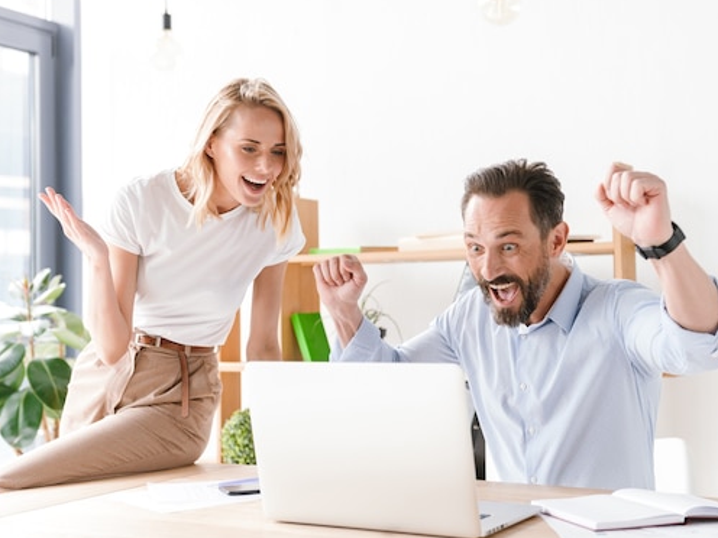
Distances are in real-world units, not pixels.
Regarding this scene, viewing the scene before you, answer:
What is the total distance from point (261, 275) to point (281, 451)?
112 centimetres

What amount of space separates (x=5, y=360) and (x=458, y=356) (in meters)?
1.89

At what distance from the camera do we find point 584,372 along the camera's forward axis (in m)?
2.00

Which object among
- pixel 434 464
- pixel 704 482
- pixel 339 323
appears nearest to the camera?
pixel 434 464

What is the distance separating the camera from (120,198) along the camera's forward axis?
2.36m

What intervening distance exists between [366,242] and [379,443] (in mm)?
2274

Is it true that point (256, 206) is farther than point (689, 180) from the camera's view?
No

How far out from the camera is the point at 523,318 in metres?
2.01

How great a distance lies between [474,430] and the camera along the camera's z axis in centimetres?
306

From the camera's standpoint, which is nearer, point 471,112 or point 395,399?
point 395,399

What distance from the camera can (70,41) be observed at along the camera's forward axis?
4.31 m

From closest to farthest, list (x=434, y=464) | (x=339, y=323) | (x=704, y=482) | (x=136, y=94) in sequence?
(x=434, y=464), (x=339, y=323), (x=704, y=482), (x=136, y=94)

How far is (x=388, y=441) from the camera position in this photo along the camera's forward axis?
56.1 inches

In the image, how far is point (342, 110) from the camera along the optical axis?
3.74 m

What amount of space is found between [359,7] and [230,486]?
2.27 metres

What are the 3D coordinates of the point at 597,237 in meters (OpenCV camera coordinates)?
(0.70, -0.09, 3.14)

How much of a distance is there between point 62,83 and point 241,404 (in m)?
1.54

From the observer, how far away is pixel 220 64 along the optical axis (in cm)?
398

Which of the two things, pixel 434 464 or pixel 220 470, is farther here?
pixel 220 470

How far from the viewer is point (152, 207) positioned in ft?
7.79

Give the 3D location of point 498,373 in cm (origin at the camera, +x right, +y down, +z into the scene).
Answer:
(27, 20, 209)

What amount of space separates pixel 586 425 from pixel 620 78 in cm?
161

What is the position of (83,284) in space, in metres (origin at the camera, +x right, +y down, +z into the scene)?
(-1.11, 0.06, 4.32)
